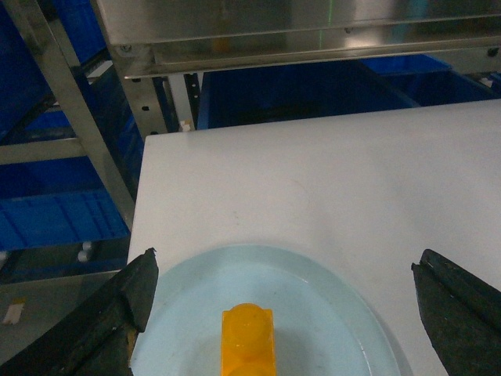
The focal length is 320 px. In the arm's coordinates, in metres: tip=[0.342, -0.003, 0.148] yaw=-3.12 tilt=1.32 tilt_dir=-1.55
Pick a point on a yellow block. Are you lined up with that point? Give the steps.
Yellow block: at (246, 341)
Going straight down, the gripper lands at: (282, 364)
Error right in the picture ≈ -0.019 m
Error up in the picture ≈ 0.008 m
Picture right, in the arm's axes = (cos(yaw), sin(yaw)) = (cos(-3.12), sin(-3.12)) = (-1.000, -0.022)
Picture up, in the arm's axes = (-sin(yaw), cos(yaw)) = (0.022, -1.000)
Move = error right · picture right + error up · picture up = -0.019 · (-1.000, -0.022) + 0.008 · (0.022, -1.000) = (0.019, -0.008) m
New position = tip + move = (0.342, -0.003) + (0.019, -0.008) = (0.361, -0.011) m
Distance to move = √(0.019² + (-0.008)²) = 0.021 m
Lined up (within 0.02 m)? 0.021 ≥ 0.02, so no
